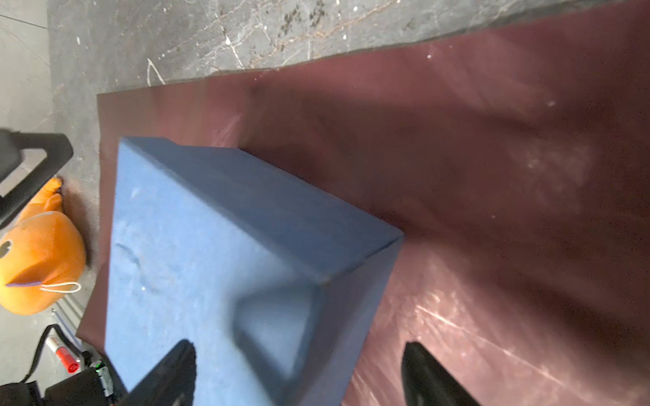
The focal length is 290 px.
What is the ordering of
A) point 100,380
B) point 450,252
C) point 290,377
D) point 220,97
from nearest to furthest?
point 290,377 → point 450,252 → point 220,97 → point 100,380

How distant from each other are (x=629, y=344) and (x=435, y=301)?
59 mm

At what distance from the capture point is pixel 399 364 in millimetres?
149

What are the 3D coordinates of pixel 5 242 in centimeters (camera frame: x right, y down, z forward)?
(-40.4, 4.7, 32.7)

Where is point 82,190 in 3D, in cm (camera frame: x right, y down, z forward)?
(-35.5, -1.8, 38.7)

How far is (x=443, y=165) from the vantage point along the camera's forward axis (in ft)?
0.419

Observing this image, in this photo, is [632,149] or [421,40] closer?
[632,149]

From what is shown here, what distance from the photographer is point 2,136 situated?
0.122 metres

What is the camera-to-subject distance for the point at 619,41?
0.318 feet

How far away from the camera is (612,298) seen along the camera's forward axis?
0.106m

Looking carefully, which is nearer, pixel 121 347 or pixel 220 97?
pixel 121 347

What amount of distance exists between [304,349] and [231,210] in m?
0.050

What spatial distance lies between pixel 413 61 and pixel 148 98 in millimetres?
249

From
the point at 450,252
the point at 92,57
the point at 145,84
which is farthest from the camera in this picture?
the point at 92,57

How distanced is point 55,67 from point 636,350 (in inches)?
26.02

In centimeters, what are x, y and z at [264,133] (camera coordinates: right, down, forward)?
(-4.0, -4.2, 18.1)

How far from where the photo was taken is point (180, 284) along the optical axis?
0.384ft

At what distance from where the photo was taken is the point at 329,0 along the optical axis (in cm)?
14.7

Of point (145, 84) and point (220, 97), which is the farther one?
point (145, 84)

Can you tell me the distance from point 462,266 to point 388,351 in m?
0.058

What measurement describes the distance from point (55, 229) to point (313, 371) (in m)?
0.436

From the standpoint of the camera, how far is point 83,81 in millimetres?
347

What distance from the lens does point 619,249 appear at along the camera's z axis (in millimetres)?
103
